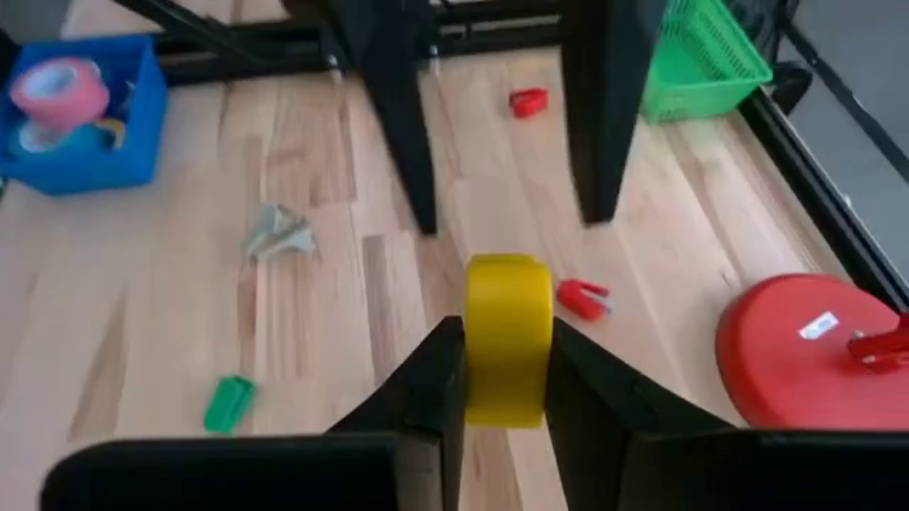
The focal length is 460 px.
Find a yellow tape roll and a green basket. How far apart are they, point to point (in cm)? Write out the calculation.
Yellow tape roll: pixel (509, 281), depth ≈ 9.3 cm
Green basket: pixel (708, 68), depth ≈ 50.2 cm
Offset across the image ≈ 33.5 cm
Depth offset = 50.2 − 9.3 = 40.9 cm
Distance = √(offset across the image² + depth offset²) = √(33.5² + 40.9²) = 52.9 cm
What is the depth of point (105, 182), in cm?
41.1
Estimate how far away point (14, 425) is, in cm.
32.1
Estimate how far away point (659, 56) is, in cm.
52.4
